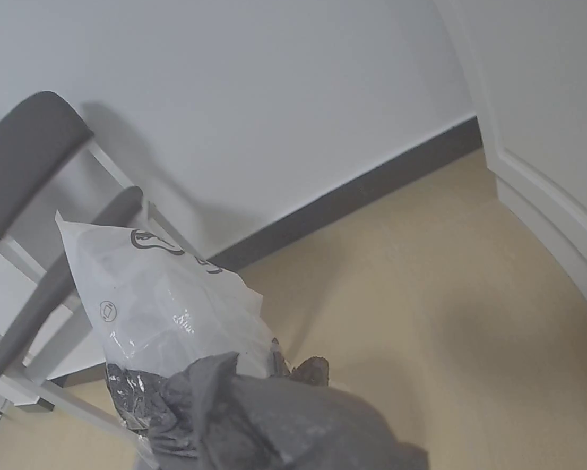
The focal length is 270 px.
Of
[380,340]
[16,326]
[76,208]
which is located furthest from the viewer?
[76,208]

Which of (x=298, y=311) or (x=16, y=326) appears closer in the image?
(x=16, y=326)

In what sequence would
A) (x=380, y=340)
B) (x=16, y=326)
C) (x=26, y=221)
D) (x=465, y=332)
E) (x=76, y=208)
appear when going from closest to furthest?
(x=16, y=326), (x=465, y=332), (x=380, y=340), (x=26, y=221), (x=76, y=208)

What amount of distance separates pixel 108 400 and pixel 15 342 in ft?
2.271

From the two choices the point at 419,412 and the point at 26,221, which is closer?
the point at 419,412

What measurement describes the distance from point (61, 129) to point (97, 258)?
0.651 meters

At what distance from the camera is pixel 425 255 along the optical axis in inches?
22.84

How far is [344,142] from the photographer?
0.711 m

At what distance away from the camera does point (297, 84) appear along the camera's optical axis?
623 mm

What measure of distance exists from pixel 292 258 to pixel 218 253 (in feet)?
0.800

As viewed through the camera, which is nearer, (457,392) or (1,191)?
(457,392)

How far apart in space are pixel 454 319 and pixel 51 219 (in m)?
1.104

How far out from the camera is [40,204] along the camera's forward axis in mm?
646

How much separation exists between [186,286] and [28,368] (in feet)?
1.486

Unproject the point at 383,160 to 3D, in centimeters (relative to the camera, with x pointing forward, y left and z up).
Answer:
(74.3, -24.3, 19.9)

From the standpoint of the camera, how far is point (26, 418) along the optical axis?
888mm

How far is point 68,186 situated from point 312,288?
2.580 ft

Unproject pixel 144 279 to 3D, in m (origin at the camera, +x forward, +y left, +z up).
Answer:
(0.092, 0.055, -0.016)

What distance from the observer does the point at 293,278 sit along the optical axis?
2.430ft

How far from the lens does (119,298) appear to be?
3.41 inches

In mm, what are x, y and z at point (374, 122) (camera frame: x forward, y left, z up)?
(687, -209, 279)

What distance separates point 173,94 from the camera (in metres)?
0.597

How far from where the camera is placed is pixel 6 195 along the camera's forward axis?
17.07 inches
